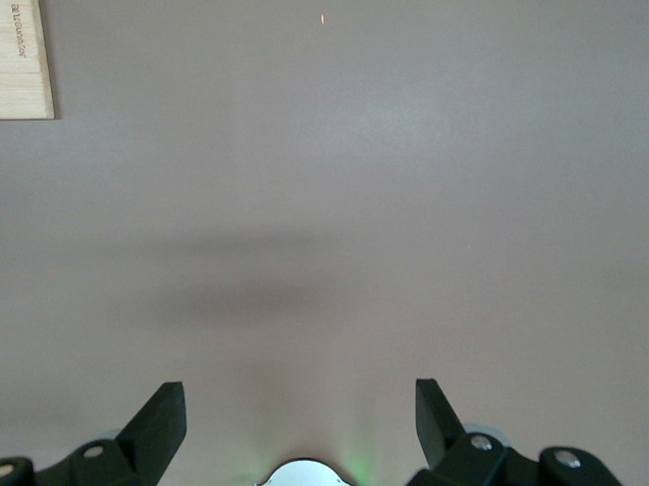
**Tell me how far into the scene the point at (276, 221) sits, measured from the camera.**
Roughly 628 millimetres

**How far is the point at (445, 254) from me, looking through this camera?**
Roughly 635 millimetres

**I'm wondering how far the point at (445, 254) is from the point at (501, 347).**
Roughly 193 millimetres

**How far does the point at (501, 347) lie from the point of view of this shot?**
Roughly 664 millimetres

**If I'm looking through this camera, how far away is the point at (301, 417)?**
Roughly 693 millimetres

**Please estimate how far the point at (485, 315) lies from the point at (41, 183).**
Roughly 754 millimetres

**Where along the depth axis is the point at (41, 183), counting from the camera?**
Roughly 621 millimetres

